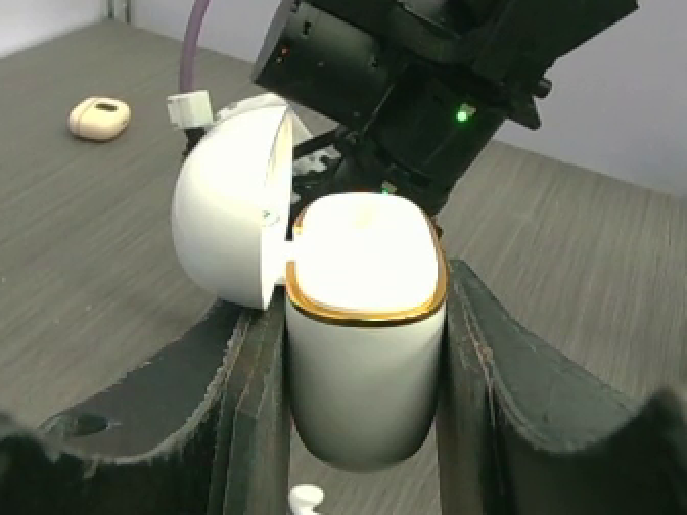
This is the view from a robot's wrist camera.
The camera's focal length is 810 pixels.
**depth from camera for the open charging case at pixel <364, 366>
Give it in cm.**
Roughly 10.7 cm.

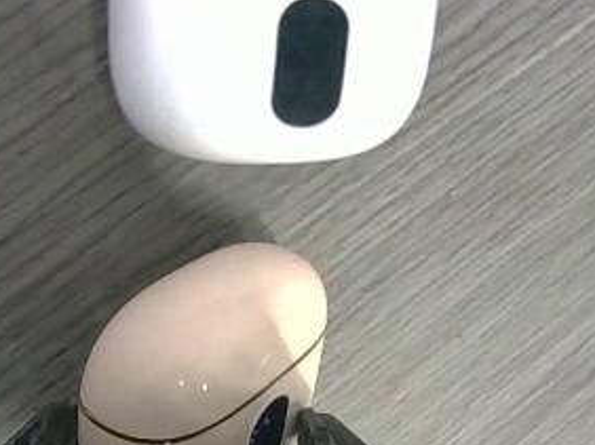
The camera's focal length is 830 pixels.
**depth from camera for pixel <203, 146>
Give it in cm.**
Roughly 12.7 cm.

